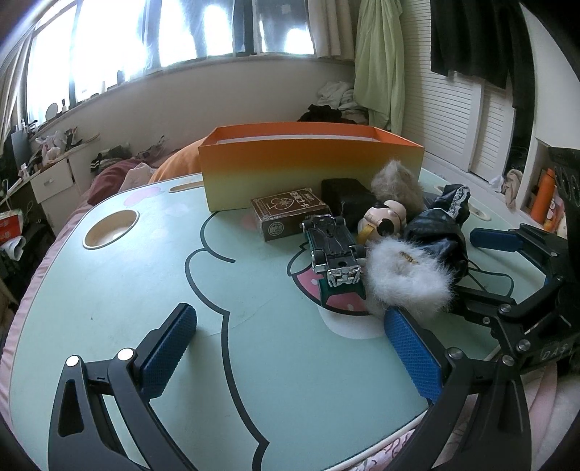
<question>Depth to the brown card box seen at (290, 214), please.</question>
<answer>approx. 0.168 m</answer>
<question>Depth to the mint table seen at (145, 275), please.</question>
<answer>approx. 0.140 m</answer>
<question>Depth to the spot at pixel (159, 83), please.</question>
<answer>approx. 0.944 m</answer>
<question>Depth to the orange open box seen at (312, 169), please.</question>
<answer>approx. 0.194 m</answer>
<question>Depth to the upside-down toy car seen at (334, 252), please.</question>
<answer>approx. 0.121 m</answer>
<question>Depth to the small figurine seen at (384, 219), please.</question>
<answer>approx. 0.137 m</answer>
